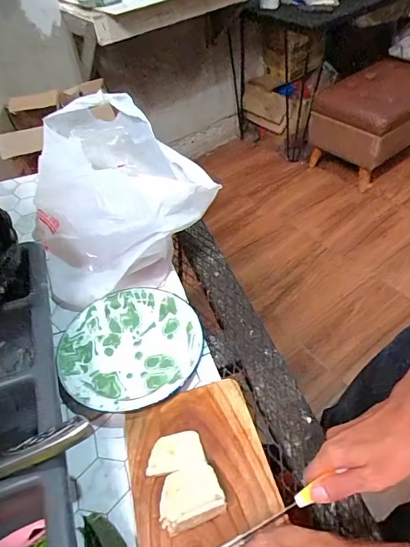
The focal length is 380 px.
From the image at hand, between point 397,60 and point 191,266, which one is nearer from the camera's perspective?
point 191,266

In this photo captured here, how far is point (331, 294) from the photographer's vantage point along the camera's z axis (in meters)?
1.643

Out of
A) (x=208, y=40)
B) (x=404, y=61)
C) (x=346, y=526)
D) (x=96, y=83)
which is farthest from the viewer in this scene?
(x=404, y=61)

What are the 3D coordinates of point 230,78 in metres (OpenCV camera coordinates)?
(0.144, -1.113, 2.188)

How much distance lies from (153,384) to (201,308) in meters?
0.162

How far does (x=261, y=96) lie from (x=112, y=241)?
2.052 metres

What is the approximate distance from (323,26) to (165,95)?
90.8 centimetres

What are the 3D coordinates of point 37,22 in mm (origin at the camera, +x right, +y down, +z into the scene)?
(-611, -917, 1398)

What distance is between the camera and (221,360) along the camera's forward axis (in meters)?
0.593

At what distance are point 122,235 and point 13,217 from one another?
37.0cm

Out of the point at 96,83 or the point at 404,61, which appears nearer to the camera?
the point at 96,83

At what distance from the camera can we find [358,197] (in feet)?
6.727

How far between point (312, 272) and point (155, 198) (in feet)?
4.238

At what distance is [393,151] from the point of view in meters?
1.944

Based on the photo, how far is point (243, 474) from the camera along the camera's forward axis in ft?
1.488

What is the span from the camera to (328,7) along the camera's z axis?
76.09 inches

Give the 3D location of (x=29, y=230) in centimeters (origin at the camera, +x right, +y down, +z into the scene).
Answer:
(-36.4, -8.8, 79.3)

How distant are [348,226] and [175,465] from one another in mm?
1709

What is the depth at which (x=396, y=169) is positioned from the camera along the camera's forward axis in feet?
7.075

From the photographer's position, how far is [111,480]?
47.5 cm

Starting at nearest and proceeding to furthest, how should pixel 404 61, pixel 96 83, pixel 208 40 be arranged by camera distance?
pixel 96 83, pixel 208 40, pixel 404 61

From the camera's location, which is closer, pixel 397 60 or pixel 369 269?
pixel 369 269

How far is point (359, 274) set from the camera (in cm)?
170.2
